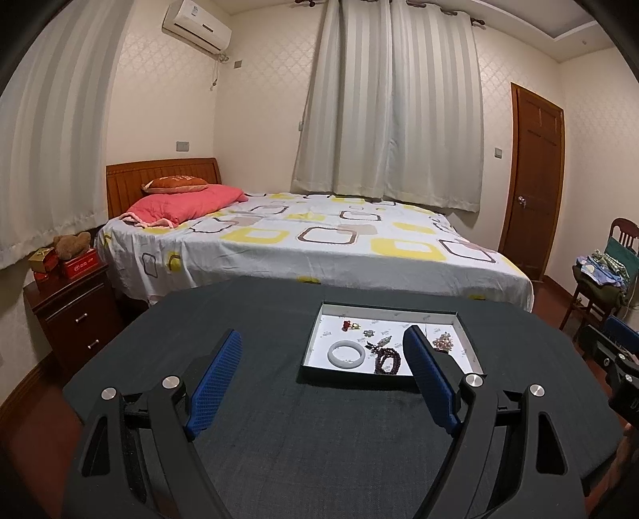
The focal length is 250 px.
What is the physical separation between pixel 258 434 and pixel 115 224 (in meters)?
1.322

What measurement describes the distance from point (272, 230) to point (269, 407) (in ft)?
2.625

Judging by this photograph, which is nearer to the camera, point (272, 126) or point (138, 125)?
point (138, 125)

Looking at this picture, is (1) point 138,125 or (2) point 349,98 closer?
(1) point 138,125

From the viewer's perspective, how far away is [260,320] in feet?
1.796

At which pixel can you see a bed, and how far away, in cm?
(303, 238), 91.6 cm

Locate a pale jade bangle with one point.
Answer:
(346, 354)

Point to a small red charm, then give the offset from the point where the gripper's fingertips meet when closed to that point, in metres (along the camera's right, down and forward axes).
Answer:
(346, 325), offset (0.051, 0.091, 0.390)

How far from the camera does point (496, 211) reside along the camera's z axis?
1.881m

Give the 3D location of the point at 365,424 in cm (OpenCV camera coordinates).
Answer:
(6.2, 23.0, 30.1)

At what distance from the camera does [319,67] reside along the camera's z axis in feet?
5.277

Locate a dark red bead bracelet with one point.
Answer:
[387,360]

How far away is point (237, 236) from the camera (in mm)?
917

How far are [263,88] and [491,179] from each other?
7.584 ft

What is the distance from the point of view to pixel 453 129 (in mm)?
1637

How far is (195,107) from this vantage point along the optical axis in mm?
1651

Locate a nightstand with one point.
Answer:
(75, 308)

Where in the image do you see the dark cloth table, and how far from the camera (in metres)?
(319, 438), 0.278 metres

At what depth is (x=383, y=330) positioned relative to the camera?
515 millimetres

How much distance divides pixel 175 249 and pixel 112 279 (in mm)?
573

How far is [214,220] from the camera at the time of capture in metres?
1.162

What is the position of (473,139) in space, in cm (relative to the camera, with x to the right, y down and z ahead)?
(132.6, -112.3, 163.4)

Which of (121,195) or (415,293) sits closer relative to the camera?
(415,293)
